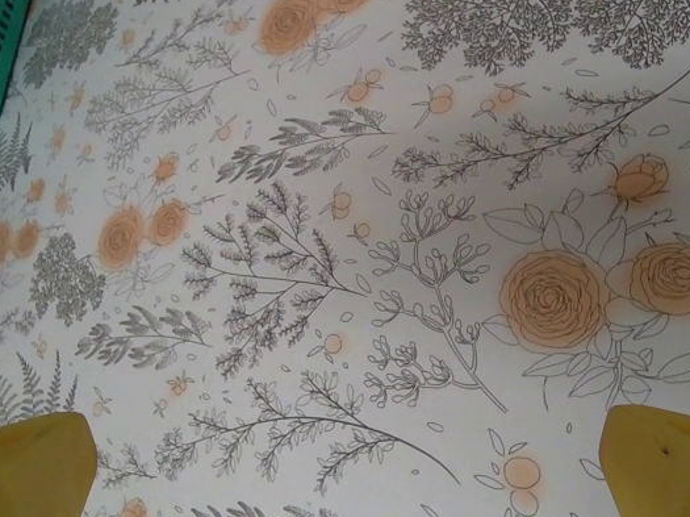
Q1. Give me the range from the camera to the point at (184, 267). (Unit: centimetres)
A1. 29.4 cm

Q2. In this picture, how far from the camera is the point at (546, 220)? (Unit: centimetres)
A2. 20.6 cm

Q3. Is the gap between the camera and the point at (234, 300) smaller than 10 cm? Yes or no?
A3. no

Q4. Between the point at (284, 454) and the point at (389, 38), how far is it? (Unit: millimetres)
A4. 212 mm

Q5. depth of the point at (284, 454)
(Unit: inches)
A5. 9.3 in

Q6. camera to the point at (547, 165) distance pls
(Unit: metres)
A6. 0.211 m

